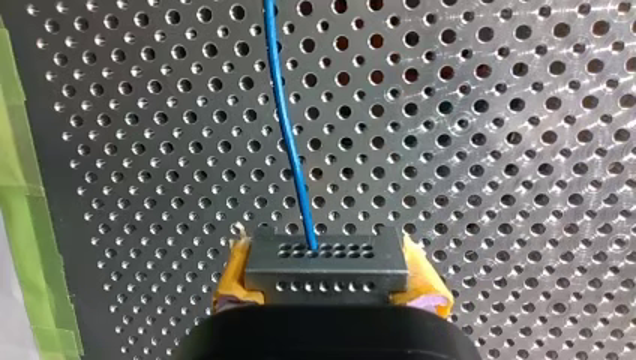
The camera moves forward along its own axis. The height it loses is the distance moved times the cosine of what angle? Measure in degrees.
22°
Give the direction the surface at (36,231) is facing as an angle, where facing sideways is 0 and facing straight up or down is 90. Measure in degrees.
90°
